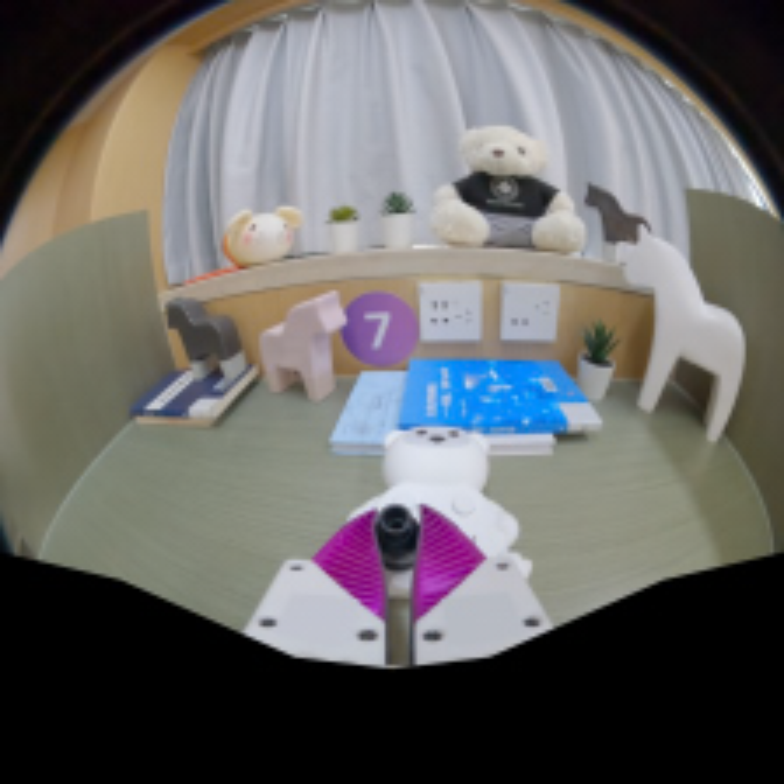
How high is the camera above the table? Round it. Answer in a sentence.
The camera is at 22cm.
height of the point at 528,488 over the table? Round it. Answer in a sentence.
Its height is 0cm.
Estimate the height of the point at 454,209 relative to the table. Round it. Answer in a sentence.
Its height is 25cm.
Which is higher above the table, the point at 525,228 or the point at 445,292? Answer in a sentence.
The point at 525,228 is higher.
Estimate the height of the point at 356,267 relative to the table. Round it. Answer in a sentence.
It's 17cm up.
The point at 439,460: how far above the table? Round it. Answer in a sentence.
Its height is 6cm.
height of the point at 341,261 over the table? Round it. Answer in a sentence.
It's 18cm up.
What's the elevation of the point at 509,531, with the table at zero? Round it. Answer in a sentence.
It's 4cm up.
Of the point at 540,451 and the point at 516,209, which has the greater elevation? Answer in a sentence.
It's the point at 516,209.
